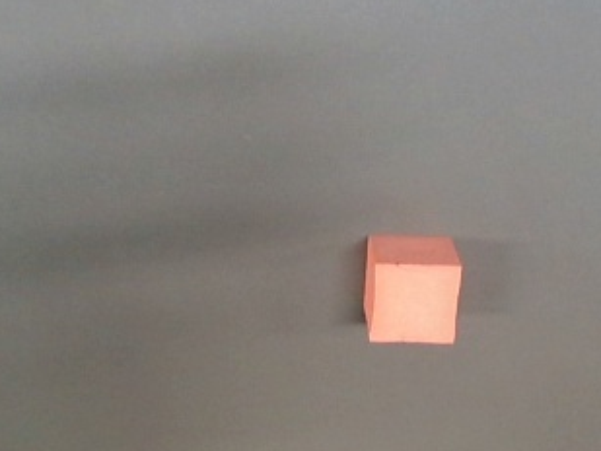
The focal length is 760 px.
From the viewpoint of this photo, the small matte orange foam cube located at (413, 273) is 51.5cm away.
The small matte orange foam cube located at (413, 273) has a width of 6.3cm.
